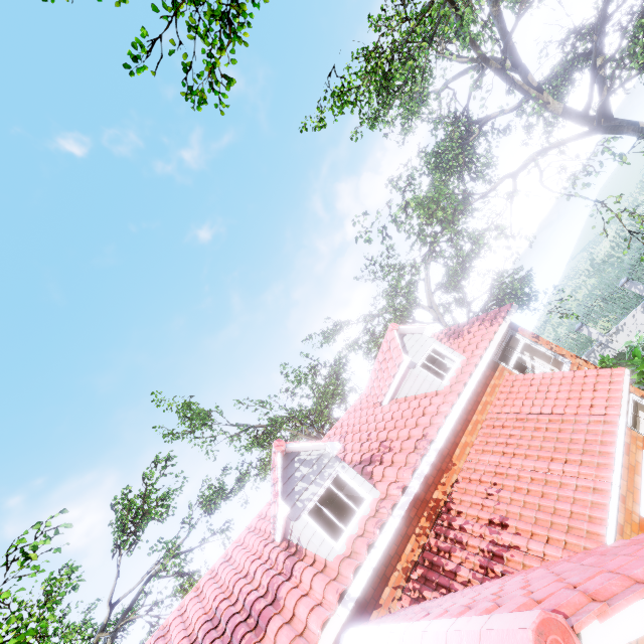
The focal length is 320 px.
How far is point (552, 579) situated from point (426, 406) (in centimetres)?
756

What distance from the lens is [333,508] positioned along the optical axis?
585 inches

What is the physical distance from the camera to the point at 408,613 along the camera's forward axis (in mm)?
5027

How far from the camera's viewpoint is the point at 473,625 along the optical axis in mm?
2305

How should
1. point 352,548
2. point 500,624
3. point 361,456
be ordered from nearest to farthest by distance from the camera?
point 500,624
point 352,548
point 361,456

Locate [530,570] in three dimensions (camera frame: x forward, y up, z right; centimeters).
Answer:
(527, -406, 342)

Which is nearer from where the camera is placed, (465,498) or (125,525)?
(465,498)

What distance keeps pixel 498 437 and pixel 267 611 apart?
23.9 feet

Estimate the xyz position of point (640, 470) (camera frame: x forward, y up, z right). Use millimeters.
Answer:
(7164, -3302, 7086)

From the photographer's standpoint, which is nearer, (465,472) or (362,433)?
(465,472)

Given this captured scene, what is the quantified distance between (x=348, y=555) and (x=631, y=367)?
11428 millimetres

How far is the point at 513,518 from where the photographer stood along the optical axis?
276 inches

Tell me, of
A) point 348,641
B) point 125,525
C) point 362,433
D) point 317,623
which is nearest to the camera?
point 348,641

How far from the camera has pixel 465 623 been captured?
244 centimetres

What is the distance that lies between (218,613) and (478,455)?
786cm

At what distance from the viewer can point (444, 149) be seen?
14.5 m

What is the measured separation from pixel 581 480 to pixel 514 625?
6813 mm

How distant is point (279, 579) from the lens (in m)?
7.70

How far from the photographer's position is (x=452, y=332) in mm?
14828

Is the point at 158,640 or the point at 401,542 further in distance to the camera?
the point at 158,640

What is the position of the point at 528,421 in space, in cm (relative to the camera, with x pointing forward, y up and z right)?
(914, -281, 587)

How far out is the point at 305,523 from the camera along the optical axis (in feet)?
24.5

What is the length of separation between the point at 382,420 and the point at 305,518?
16.5 feet
